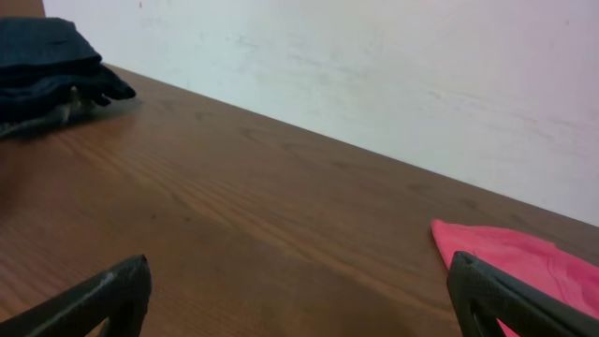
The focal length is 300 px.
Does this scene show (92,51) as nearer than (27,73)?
No

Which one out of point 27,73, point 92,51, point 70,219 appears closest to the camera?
point 70,219

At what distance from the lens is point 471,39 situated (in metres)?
0.478

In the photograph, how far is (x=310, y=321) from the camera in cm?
27.2

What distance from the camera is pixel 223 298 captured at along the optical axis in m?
0.276

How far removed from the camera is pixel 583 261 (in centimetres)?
38.1

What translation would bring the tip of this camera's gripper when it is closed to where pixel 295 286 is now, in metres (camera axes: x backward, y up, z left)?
(-0.206, -0.084, 0.001)

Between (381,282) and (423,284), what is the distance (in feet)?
0.162

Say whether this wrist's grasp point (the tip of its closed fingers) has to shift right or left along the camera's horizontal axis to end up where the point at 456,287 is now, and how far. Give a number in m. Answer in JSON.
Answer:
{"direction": "right", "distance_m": 0.049}

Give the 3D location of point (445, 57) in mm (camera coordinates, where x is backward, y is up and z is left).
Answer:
(-501, 182, -246)

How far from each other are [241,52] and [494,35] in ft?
1.503

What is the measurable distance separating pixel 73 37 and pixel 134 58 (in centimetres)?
25.3

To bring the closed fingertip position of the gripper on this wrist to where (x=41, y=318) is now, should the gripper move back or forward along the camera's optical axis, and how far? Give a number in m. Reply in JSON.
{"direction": "back", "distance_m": 0.036}

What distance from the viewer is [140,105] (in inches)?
24.01

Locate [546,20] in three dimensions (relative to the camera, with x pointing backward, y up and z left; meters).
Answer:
(-0.437, 0.214, -0.362)

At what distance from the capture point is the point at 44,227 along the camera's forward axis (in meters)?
0.309

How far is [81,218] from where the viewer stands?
32.7 cm

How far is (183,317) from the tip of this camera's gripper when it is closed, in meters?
0.207

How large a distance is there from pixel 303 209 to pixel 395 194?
16.7cm

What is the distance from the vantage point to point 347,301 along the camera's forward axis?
0.971 feet

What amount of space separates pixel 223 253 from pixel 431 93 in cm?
43.6

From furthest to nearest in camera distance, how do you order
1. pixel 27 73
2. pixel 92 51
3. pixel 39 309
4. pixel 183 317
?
1. pixel 92 51
2. pixel 27 73
3. pixel 183 317
4. pixel 39 309

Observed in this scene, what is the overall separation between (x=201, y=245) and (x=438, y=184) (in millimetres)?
415

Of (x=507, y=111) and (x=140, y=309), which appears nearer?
(x=140, y=309)

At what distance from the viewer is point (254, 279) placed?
0.300m

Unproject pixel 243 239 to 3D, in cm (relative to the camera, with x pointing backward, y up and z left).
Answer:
(-34.4, -8.1, 6.0)

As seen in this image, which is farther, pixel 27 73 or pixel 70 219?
pixel 27 73
